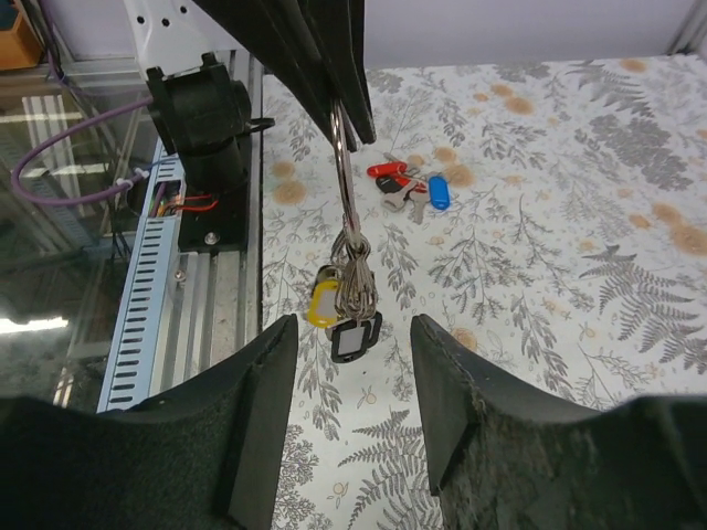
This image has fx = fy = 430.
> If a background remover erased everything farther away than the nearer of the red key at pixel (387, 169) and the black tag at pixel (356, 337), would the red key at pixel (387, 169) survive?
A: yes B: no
B
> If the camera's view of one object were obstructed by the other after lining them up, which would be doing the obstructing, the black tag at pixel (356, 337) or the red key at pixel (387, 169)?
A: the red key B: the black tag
B
